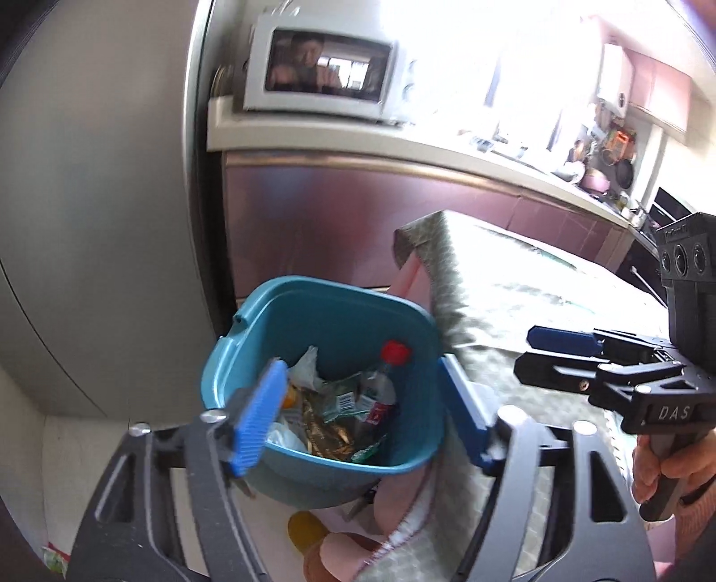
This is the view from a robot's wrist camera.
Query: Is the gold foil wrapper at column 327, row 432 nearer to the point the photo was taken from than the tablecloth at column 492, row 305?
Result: nope
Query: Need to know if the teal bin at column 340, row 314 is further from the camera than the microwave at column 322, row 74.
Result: nope
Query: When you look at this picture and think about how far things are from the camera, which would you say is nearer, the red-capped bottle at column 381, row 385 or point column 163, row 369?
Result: the red-capped bottle at column 381, row 385
